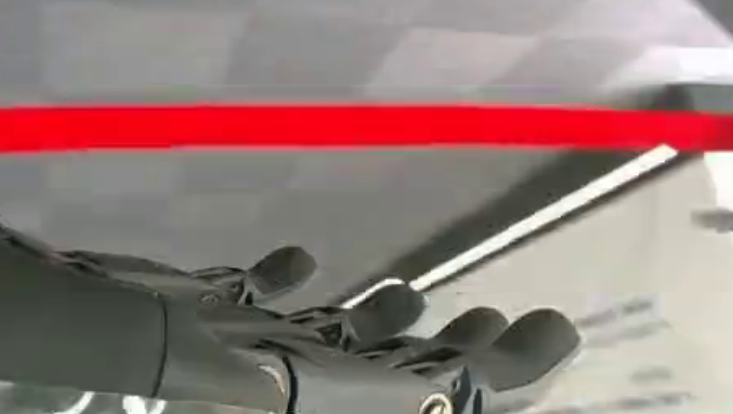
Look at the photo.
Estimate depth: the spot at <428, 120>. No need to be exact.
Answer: I'd say 0.76 meters.
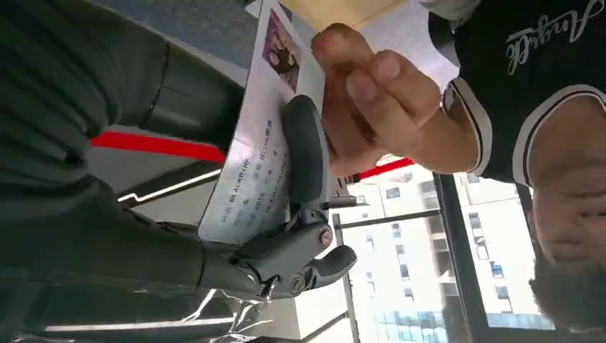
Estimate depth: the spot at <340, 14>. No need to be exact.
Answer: I'd say 0.52 meters.
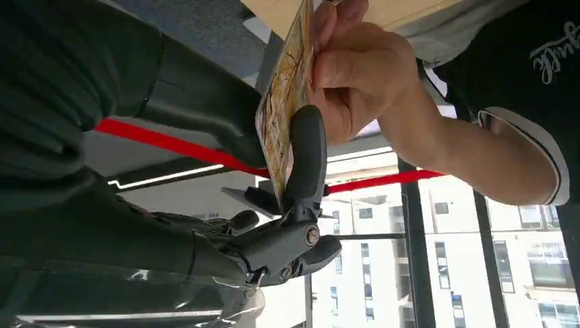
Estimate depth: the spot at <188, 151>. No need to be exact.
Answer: I'd say 1.01 meters.
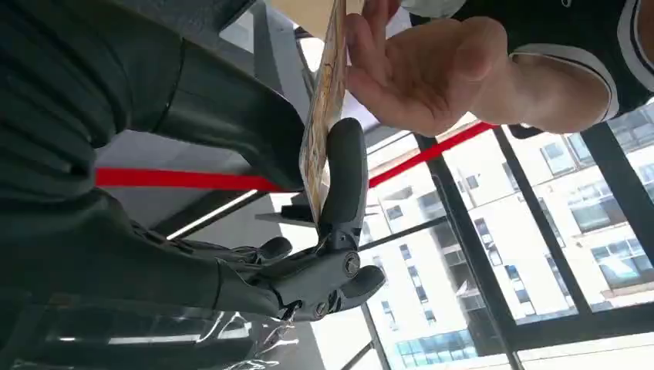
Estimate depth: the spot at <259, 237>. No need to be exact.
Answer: I'd say 3.59 meters.
